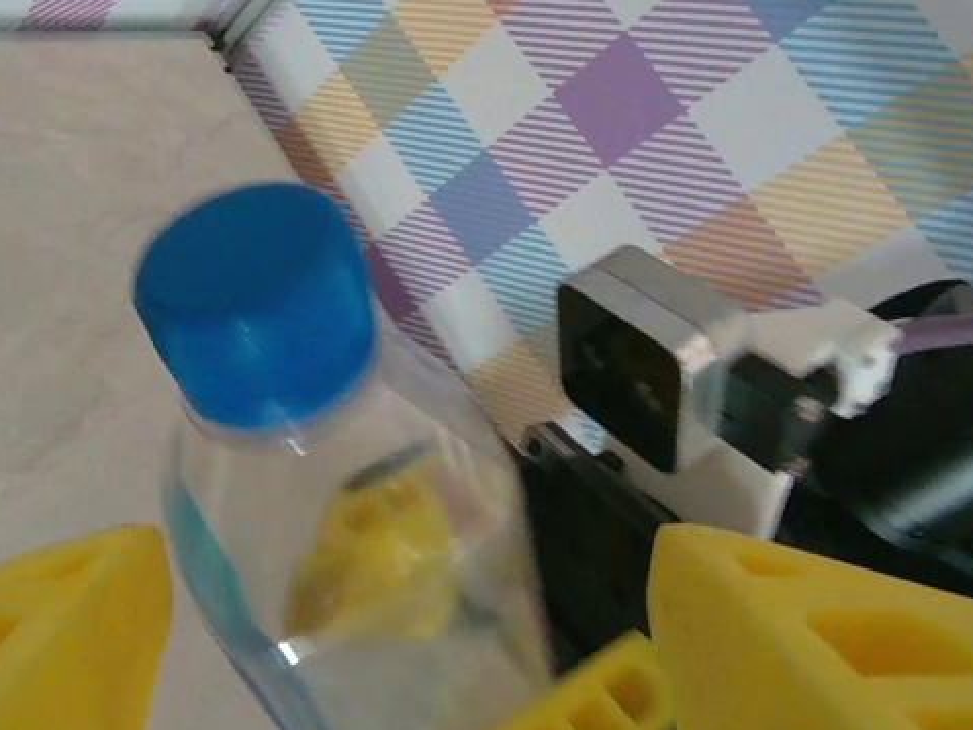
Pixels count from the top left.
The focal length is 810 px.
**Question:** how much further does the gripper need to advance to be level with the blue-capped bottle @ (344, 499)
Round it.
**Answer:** approx. 1 in

